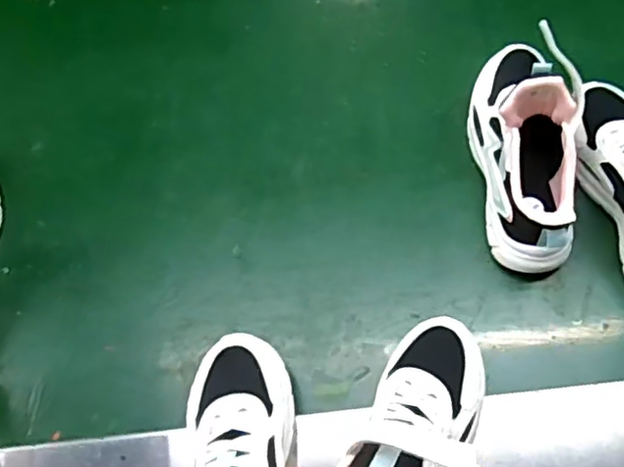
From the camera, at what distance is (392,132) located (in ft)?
2.309

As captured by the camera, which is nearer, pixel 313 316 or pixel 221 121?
pixel 313 316

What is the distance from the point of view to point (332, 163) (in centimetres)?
69.6

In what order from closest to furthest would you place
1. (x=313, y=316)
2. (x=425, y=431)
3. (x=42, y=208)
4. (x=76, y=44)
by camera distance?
1. (x=425, y=431)
2. (x=313, y=316)
3. (x=42, y=208)
4. (x=76, y=44)

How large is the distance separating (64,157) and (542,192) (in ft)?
1.727

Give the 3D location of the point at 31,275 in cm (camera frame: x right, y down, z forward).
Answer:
(-28.1, 4.2, 68.5)

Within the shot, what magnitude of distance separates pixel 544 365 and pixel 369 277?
0.614 feet

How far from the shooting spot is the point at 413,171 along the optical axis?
0.678m

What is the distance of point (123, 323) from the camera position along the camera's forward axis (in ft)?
2.146

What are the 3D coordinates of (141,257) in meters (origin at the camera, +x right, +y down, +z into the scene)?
(-0.170, 0.024, 0.674)

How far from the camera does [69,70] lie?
31.62 inches

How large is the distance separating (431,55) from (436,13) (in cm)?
5.9

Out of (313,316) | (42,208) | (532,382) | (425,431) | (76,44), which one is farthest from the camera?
(76,44)

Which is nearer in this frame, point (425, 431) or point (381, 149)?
point (425, 431)

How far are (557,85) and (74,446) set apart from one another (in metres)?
0.532

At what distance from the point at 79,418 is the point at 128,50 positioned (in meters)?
0.428

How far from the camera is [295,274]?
0.656 m

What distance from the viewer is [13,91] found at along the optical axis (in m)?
0.813

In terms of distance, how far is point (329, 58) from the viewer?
0.738 metres

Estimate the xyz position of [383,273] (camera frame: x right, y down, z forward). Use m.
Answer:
(0.074, 0.039, 0.638)

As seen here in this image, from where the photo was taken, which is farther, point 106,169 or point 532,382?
point 106,169

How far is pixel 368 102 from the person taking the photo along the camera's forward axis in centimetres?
72.1

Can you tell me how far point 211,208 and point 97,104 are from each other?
20.9 centimetres
